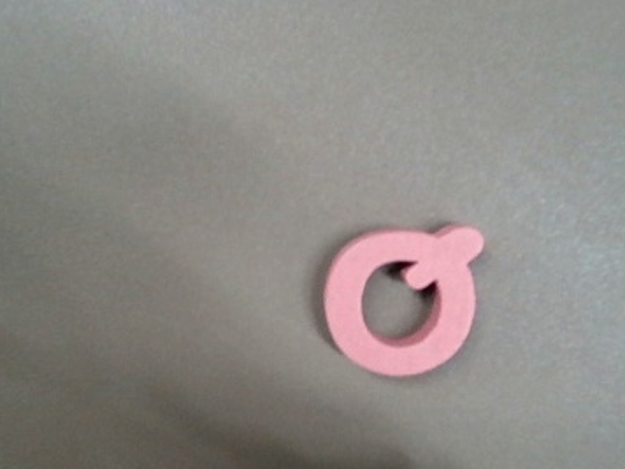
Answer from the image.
Tell me how far into the scene pixel x=32, y=25 sits, measured from the camera. I need it in inches.
Answer:
5.9 in
Tell me how far into the scene pixel x=395, y=220 sits, measured from the camera. I need it in inches.
Answer:
6.0 in
Tell me how far into the scene pixel x=278, y=151 sits, measured from the camera. I need it in inches.
Answer:
6.0 in
Tell me how far into the scene pixel x=72, y=115 sits, measured from the camera. I need it in inches.
Answer:
5.9 in
Tell me how far into the scene pixel x=348, y=169 sits, measured from the camera. I need it in inches.
Answer:
6.0 in
Tell me how far into the scene pixel x=395, y=448 sits, measured from the camera. I need it in inches.
Answer:
6.2 in
Report the depth value at pixel x=118, y=111. I need it in inches.
Answer:
6.0 in
